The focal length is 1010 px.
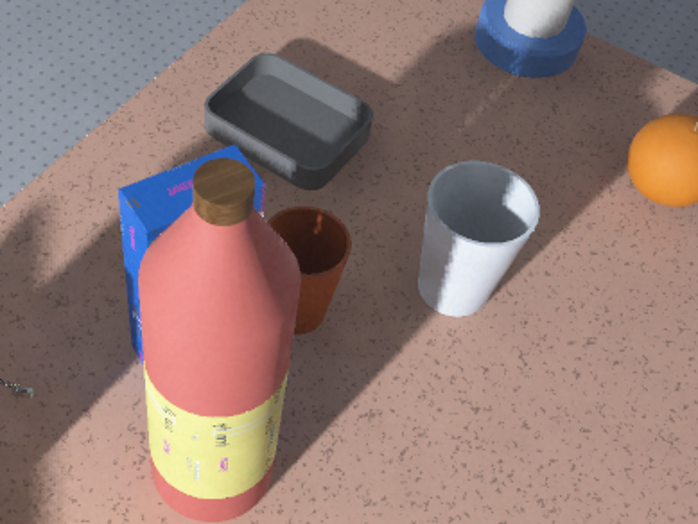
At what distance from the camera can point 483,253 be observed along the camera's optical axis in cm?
74.8

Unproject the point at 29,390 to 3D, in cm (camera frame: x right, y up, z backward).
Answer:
(-23.7, -9.5, -73.4)

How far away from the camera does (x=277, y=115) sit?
3.089 ft

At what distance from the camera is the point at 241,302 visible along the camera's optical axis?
1.670 feet

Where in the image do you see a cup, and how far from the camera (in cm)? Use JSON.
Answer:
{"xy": [314, 253], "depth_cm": 79.5}

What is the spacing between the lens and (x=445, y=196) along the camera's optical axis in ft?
2.63

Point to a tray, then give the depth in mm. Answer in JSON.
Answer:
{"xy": [287, 121], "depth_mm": 939}

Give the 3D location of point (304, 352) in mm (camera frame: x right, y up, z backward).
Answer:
(-36, -71, -794)

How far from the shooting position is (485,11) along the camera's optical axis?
1017 millimetres

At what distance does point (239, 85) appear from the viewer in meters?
0.95

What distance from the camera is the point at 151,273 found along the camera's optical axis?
1.715 feet

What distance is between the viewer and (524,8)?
0.98 metres
